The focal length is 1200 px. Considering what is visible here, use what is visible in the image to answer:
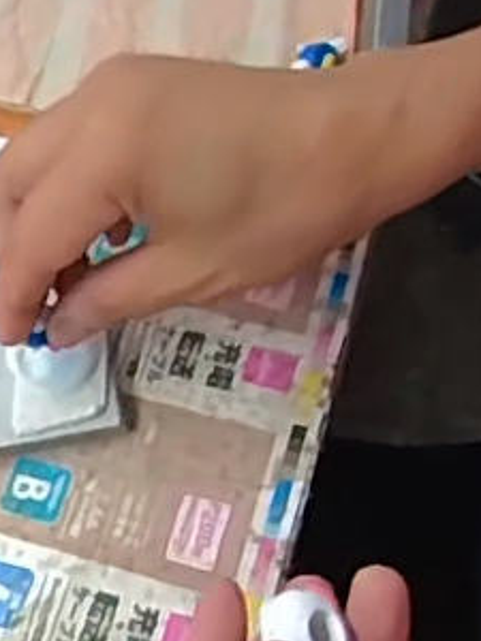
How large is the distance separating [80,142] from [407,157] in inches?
3.54

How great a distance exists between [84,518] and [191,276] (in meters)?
0.096

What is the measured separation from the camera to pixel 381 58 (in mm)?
353

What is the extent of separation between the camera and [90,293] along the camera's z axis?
362 millimetres

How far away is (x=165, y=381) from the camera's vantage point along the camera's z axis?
407mm

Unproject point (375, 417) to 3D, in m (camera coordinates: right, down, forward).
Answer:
(0.127, 0.093, 1.148)

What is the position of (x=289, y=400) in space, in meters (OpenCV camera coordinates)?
(0.016, 0.027, 0.404)

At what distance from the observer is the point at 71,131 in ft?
1.063

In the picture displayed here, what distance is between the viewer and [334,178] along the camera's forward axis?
12.97 inches

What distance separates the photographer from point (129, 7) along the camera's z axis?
1.565 ft

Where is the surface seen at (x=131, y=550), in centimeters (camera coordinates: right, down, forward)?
(-3.5, 7.3, 37.9)

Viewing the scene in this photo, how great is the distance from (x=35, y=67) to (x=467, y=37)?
0.178 metres

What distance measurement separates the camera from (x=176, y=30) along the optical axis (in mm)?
472

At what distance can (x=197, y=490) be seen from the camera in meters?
0.391

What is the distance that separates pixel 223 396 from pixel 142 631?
83 millimetres

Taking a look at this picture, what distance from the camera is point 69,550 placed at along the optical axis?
0.378m
